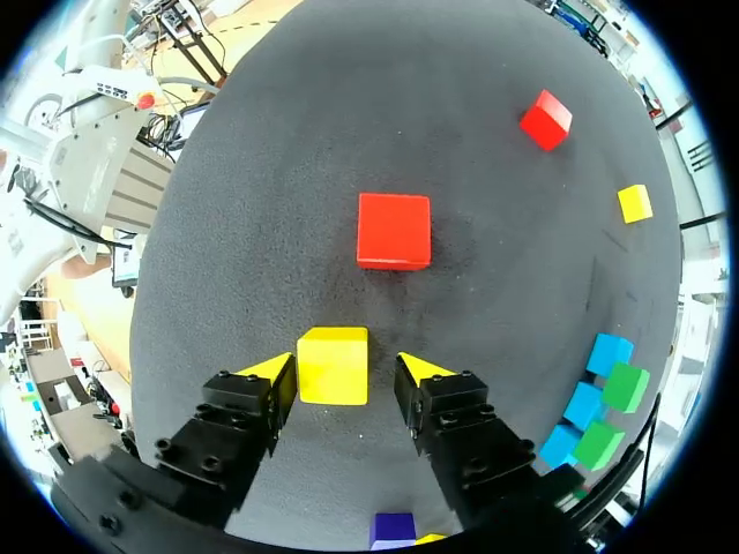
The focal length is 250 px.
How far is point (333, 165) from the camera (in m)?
0.129
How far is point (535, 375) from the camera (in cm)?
11.1
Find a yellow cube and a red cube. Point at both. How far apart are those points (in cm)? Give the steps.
Yellow cube: at (331, 352), depth ≈ 9.3 cm
Red cube: at (394, 239), depth ≈ 9.4 cm
Difference across the image ≈ 5.1 cm
Depth difference = 9.4 - 9.3 = 0.1 cm
Straight-line distance = √(difference across the image² + depth difference²) = √(5.1² + 0.1²) = 5.1 cm
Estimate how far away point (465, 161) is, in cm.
12.3
